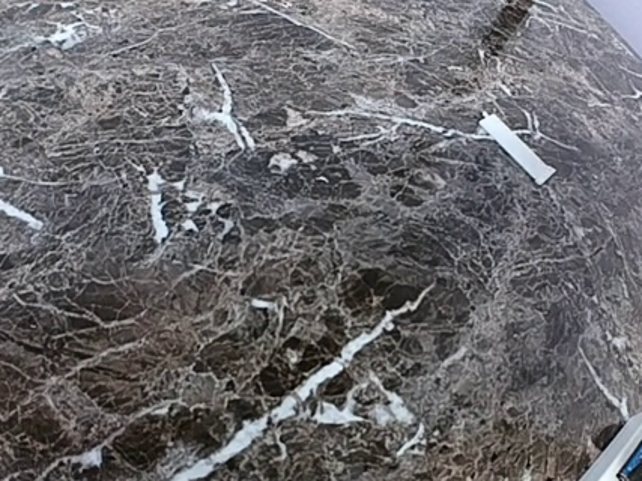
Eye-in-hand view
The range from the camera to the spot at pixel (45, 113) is 23.5 centimetres.
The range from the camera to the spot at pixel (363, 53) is 34.5 centimetres.
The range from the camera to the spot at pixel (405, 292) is 24.3 centimetres.
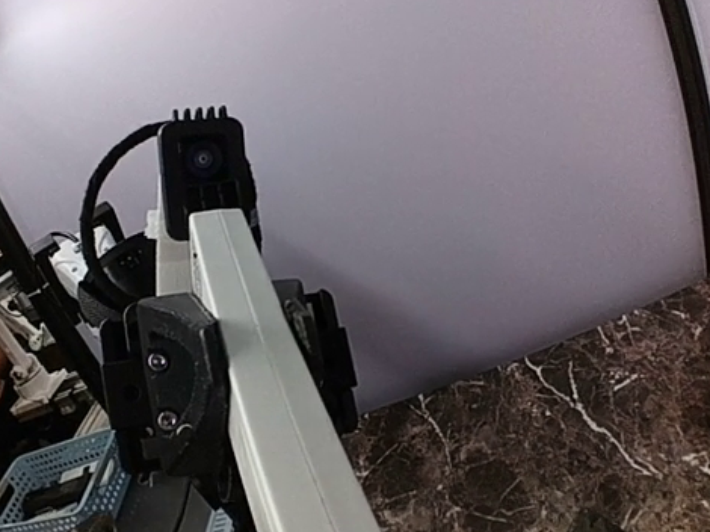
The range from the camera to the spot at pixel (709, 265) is 70.5 centimetres.
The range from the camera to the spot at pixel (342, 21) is 58.2 centimetres.
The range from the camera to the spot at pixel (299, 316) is 14.4 centimetres.
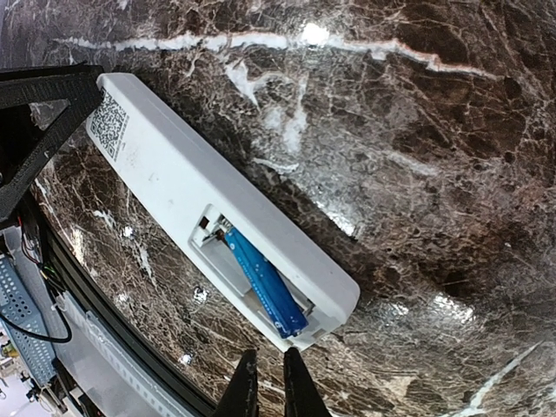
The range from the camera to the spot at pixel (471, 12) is 6.0 centimetres.
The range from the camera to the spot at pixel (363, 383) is 11.7 centimetres.
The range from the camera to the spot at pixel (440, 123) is 7.6 centimetres.
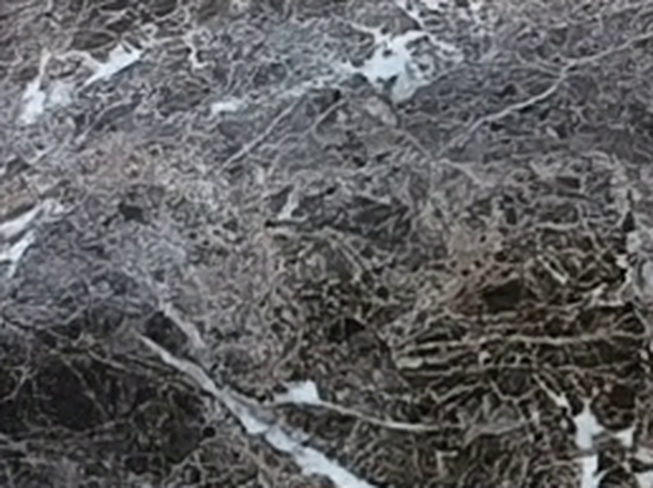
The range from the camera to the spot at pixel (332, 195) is 25.7 centimetres.
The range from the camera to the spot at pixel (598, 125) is 27.1 centimetres.
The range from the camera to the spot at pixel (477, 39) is 28.3 centimetres.
